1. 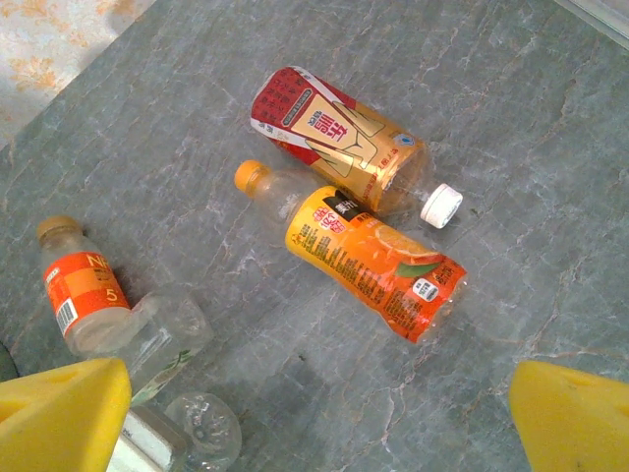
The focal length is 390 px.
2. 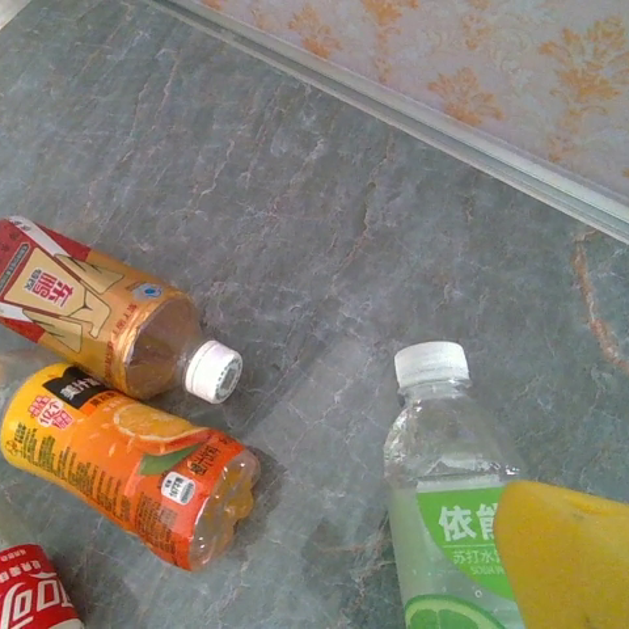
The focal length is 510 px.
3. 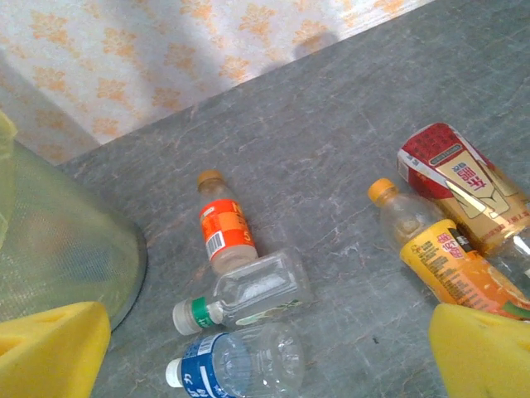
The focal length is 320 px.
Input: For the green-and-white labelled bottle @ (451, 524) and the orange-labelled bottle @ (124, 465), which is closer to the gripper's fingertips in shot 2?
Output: The green-and-white labelled bottle
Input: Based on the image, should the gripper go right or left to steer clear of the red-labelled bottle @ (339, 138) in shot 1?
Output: Left
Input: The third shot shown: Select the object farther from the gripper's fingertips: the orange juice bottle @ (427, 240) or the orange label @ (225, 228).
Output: The orange label
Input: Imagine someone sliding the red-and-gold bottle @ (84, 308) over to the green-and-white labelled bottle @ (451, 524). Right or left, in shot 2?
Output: Right
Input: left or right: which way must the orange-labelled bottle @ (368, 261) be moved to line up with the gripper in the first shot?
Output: Left
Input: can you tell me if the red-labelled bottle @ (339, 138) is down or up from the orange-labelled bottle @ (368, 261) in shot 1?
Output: Up
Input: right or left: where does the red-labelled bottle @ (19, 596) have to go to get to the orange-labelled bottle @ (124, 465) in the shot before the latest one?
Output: Right
